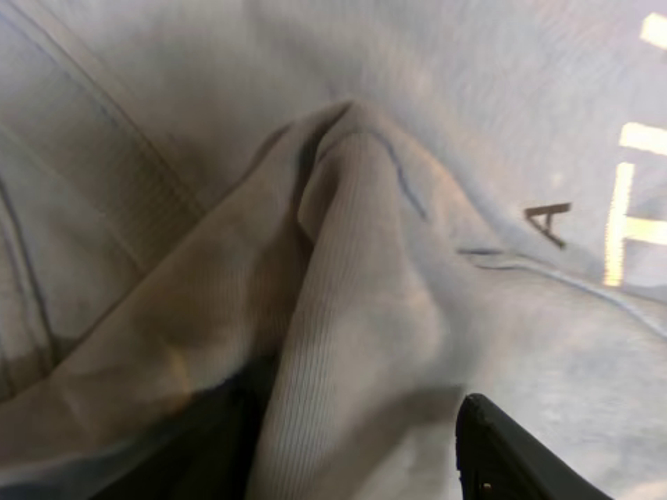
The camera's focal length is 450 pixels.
<question>So how far away from us is the spot at (6, 32) in this picture?
1) 3.5 in
2) 2.0 in</question>
<answer>1)</answer>
<question>what depth is the spot at (343, 293) at
1) 2.3 in
2) 3.6 in</question>
<answer>2)</answer>
<question>Now find how far the spot at (6, 32) is from the spot at (563, 109).
1) 1.2 in
2) 2.4 in
3) 9.3 in
4) 4.7 in</question>
<answer>4)</answer>
<question>depth from camera for the spot at (75, 395)
1) 3.7 in
2) 2.0 in</question>
<answer>1)</answer>
<question>Is the spot at (563, 109) in excess of 6 in from the lens?
1) Yes
2) No</question>
<answer>2)</answer>
<question>How far away from the viewer does the spot at (299, 272) sit?
1) 15.4 in
2) 7.7 in
3) 3.9 in</question>
<answer>3)</answer>
<question>is the spot at (552, 204) further away than 9 in from cam
1) Yes
2) No</question>
<answer>2)</answer>
